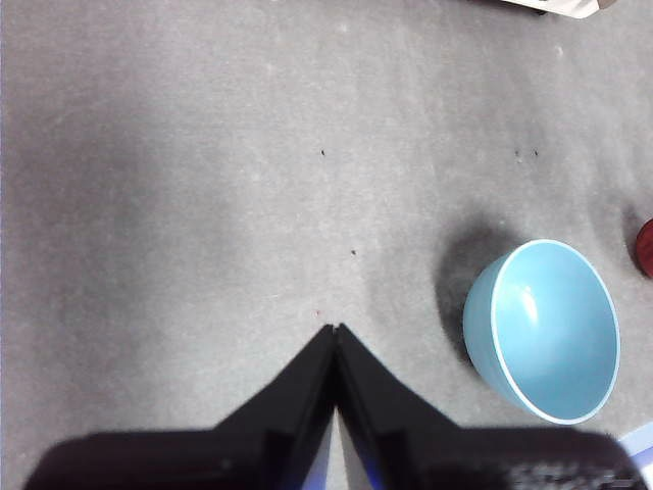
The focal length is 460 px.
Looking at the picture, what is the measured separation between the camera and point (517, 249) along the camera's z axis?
30.8cm

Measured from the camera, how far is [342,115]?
1.108ft

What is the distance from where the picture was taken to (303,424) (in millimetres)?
81

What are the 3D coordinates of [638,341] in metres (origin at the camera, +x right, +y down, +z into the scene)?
(0.284, 0.089, 0.434)

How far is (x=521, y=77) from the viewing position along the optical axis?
0.44m

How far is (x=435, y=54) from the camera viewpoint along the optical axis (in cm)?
39.3

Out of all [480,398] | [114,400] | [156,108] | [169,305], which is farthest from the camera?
[480,398]

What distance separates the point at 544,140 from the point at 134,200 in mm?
360

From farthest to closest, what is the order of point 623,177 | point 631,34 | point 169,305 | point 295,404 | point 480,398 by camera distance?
point 631,34
point 623,177
point 480,398
point 169,305
point 295,404

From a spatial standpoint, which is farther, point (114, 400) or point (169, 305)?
point (169, 305)

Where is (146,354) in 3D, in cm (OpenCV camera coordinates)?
(-10.0, 5.8, 24.9)

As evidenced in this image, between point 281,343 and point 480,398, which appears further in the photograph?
point 480,398

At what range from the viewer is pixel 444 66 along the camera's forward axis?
39.5 centimetres

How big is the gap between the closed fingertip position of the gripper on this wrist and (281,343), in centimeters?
16.5

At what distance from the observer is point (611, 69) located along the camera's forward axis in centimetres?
50.7

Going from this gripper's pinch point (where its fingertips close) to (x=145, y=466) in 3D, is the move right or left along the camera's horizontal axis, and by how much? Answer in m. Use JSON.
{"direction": "left", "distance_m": 0.022}

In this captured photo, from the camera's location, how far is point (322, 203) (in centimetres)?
31.6

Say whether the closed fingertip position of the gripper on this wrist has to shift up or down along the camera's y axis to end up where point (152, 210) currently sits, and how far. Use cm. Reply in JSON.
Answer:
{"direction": "up", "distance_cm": 5.0}

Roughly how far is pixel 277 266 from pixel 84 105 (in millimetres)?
143

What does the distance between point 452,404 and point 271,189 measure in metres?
0.20

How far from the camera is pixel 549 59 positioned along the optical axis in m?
0.46

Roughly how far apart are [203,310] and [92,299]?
0.06 meters

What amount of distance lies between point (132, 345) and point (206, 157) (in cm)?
11.8

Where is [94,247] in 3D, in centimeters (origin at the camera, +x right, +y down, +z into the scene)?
(-12.8, 0.1, 24.9)

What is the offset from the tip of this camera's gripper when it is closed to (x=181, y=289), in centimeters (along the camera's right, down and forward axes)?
(-8.8, -0.5, 14.1)

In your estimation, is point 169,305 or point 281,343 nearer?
point 169,305

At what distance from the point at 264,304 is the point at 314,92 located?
156mm
